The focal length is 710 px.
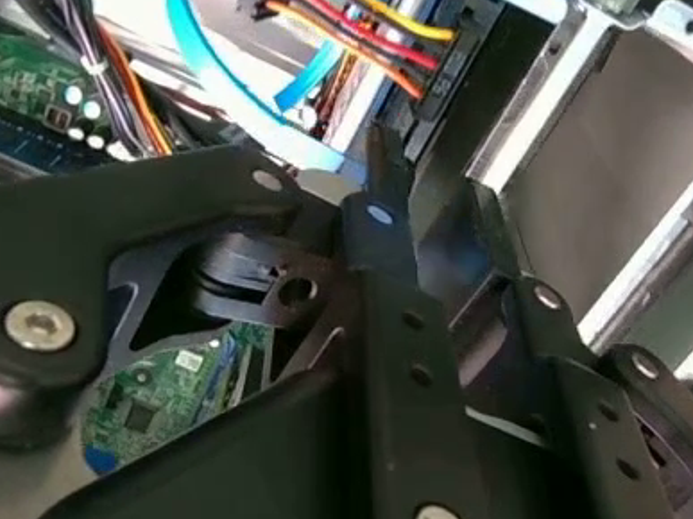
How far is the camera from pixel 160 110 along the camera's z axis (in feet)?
0.883

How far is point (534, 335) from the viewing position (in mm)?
111

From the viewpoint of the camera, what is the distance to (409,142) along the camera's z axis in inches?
7.02

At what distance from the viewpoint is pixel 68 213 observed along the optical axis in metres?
0.084

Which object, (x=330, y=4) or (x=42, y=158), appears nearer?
(x=330, y=4)

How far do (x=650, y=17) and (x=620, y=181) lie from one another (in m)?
0.093

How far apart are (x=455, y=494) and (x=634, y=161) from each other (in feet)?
0.639

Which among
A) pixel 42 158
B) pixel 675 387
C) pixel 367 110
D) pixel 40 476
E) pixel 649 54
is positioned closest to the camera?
pixel 40 476

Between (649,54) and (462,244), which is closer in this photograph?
(462,244)

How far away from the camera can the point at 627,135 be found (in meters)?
0.246

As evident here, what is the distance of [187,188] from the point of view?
0.099 m

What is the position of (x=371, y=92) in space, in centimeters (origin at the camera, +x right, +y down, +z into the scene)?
(0.6, -4.2, 17.8)

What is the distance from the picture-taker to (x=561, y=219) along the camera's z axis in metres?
0.274

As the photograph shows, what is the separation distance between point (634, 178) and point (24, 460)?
8.30 inches

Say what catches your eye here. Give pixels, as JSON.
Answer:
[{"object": "blue flat cable", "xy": [194, 40]}]

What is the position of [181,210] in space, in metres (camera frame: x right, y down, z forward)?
(-0.022, -0.007, 0.095)

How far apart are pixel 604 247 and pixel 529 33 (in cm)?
9.8

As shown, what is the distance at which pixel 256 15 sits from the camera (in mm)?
163
